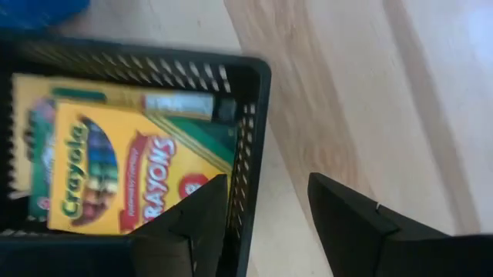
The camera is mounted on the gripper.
Q1. In a per-half count of items, which half's total, right or left, does the blue basket near (28, 15) not add to?
A1. right

Q2. To set a sponge in the opposite half of the image from the yellow-and-green pack near (137, 158), should the robot put it in the left or right half?
A2. right

